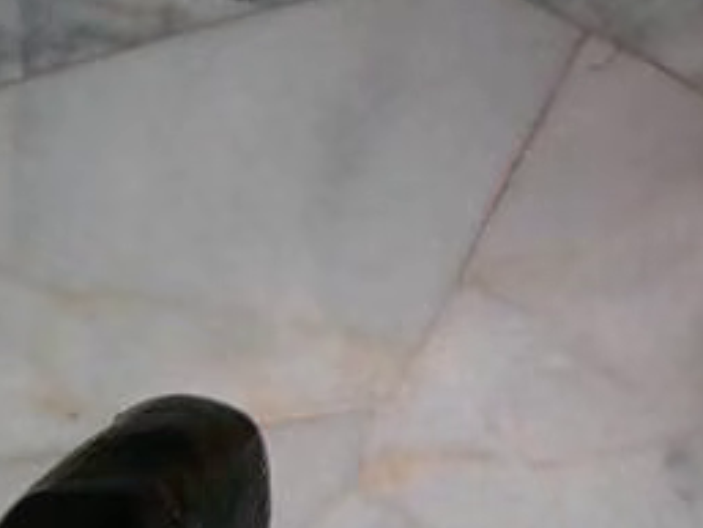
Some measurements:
[request] the depth at the spot at <537, 395>, in mm? No need to be exact.
[reply] 653
[request] Let me know the depth of the spot at <562, 337>. Answer in mm. No need to be exact.
[reply] 648
[request] What's the distance to the spot at <261, 12> from the camera position, in mm? No need to be exact.
[reply] 710
[request] Report the point-to-point distance between the spot at <337, 228> and the spot at <562, 337>. Answer in mm. No need to be exact.
[reply] 153
[request] What is the depth value of the spot at <17, 179>, in mm? No need to be exact.
[reply] 763
